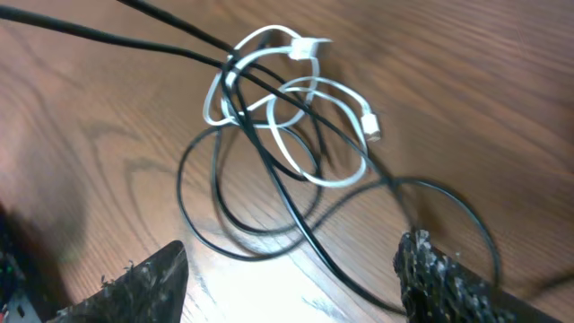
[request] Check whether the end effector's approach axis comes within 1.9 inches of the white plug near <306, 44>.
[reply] no
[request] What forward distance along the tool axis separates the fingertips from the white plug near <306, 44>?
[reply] about 25.7 centimetres
